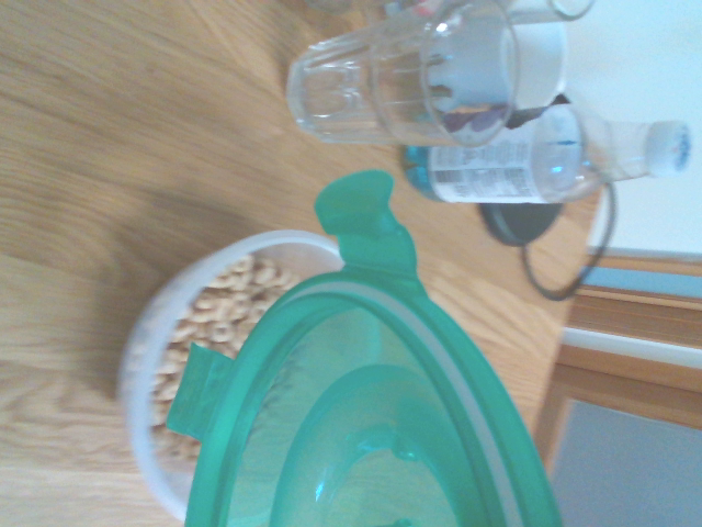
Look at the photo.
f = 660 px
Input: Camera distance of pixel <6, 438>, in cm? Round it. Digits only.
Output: 34
